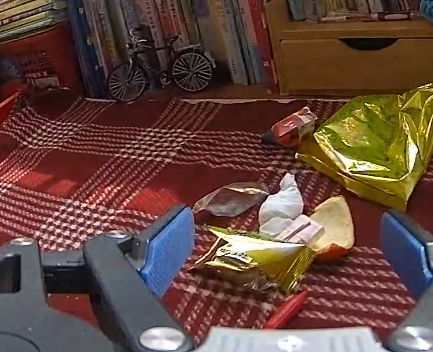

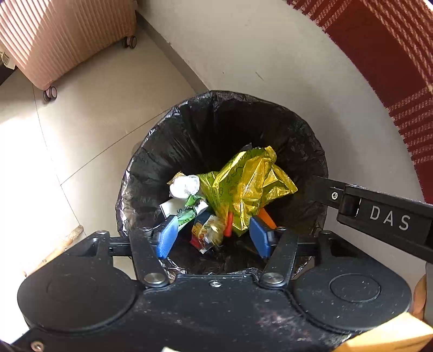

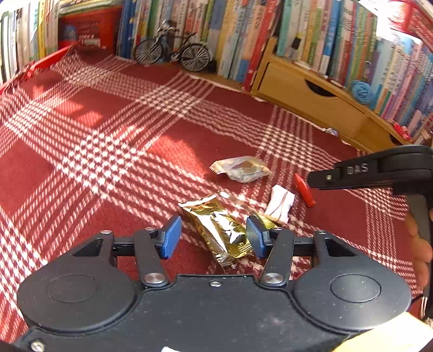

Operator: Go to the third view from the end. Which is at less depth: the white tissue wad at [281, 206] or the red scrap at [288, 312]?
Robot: That's the red scrap.
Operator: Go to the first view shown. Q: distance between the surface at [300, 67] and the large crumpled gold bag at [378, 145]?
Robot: My estimate is 0.195 meters.
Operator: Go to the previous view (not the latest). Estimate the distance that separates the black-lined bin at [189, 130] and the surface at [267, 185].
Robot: 0.170 meters
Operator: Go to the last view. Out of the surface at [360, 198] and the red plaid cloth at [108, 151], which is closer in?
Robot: I'd say the red plaid cloth at [108, 151].
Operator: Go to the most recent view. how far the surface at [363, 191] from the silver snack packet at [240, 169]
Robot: Roughly 0.233 meters.
